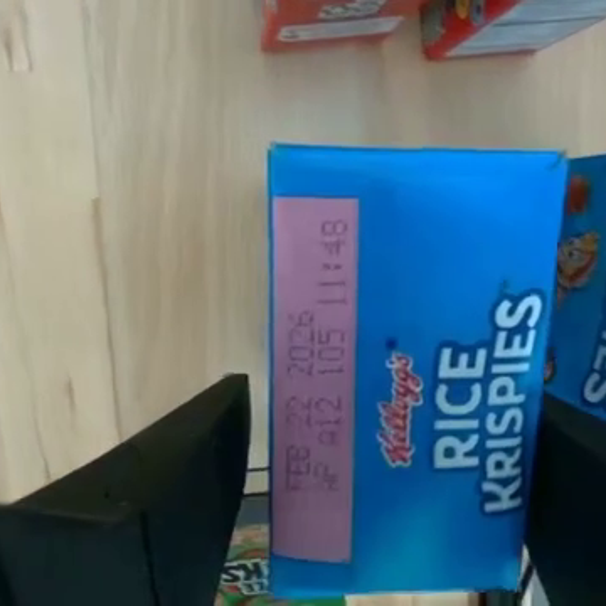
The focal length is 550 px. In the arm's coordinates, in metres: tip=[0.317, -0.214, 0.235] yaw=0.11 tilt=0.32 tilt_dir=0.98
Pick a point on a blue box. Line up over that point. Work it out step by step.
Blue box: pixel (413, 229)
Where the gripper would land: (371, 399)
Offset right in the picture ~ -0.004 m
Offset up in the picture ~ 0.034 m
Picture right, in the arm's axes = (cos(yaw), sin(yaw)) = (cos(0.11), sin(0.11)) = (0.994, 0.110)
Picture up, in the arm's axes = (-sin(yaw), cos(yaw)) = (-0.110, 0.994)
Move = offset right * picture right + offset up * picture up = -0.004 * (0.994, 0.110) + 0.034 * (-0.110, 0.994) = (-0.008, 0.033) m
New position = tip + move = (0.317, -0.214) + (-0.008, 0.033) = (0.309, -0.181) m
Length of the move = sqrt((-0.008)**2 + 0.033**2) = 0.034 m
Lined up before the move (within 0.02 m)? 0.034 >= 0.02, so no
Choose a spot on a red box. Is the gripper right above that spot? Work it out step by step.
Red box: pixel (305, 24)
Where the gripper would land: (371, 399)
Offset right in the picture ~ -0.003 m
Offset up in the picture ~ 0.094 m
Picture right, in the arm's axes = (cos(yaw), sin(yaw)) = (cos(0.11), sin(0.11)) = (0.994, 0.110)
Picture up, in the arm's axes = (-sin(yaw), cos(yaw)) = (-0.110, 0.994)
Move = offset right * picture right + offset up * picture up = -0.003 * (0.994, 0.110) + 0.094 * (-0.110, 0.994) = (-0.013, 0.093) m
New position = tip + move = (0.317, -0.214) + (-0.013, 0.093) = (0.304, -0.121) m
Length of the move = sqrt((-0.013)**2 + 0.093**2) = 0.094 m
Lined up (within 0.02 m)? 0.094 >= 0.02, so no
